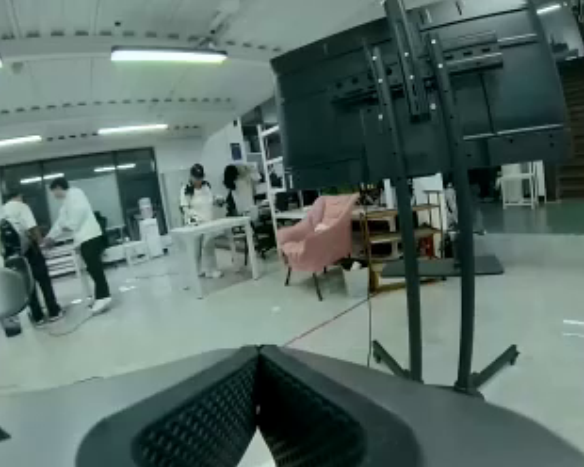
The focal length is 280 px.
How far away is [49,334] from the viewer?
227.1 centimetres

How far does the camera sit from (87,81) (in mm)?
2869

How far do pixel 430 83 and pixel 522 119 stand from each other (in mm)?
364

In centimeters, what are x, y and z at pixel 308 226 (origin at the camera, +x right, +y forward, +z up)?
(16.9, 299.6, 6.6)

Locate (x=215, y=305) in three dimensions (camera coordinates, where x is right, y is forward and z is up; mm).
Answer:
(-745, 2738, -728)

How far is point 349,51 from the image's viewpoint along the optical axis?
1.096m

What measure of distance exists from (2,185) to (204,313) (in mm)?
5069

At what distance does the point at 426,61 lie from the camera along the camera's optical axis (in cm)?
88.9

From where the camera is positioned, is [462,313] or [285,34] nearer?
[462,313]

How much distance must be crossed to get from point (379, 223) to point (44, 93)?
4525 millimetres

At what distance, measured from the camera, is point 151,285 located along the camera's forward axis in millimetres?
3659

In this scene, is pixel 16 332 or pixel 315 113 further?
pixel 16 332

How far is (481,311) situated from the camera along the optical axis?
1809 millimetres

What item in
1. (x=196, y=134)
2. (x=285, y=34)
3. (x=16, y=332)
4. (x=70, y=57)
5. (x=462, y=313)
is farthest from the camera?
(x=196, y=134)

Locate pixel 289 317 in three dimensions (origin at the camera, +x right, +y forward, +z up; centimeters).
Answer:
(-1.8, 229.3, -68.1)

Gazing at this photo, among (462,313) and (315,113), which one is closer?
(462,313)

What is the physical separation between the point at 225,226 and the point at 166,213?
272.4cm

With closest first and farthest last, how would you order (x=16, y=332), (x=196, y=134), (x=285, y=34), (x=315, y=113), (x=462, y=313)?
1. (x=462, y=313)
2. (x=315, y=113)
3. (x=16, y=332)
4. (x=285, y=34)
5. (x=196, y=134)

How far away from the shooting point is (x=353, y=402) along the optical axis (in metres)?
0.075

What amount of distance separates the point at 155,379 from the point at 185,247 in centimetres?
311.4

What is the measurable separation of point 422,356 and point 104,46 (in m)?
3.653

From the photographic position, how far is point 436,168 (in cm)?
99.9

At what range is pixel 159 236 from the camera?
17.779 feet
